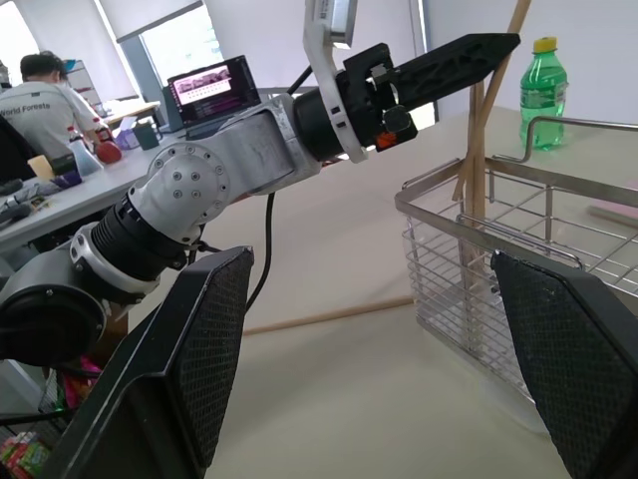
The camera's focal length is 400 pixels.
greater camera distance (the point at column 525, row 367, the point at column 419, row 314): the point at column 419, row 314
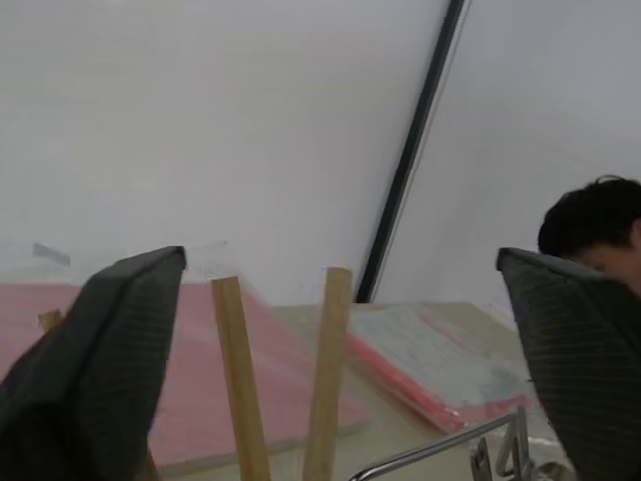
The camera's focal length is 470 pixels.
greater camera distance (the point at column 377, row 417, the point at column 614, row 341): the point at column 377, row 417
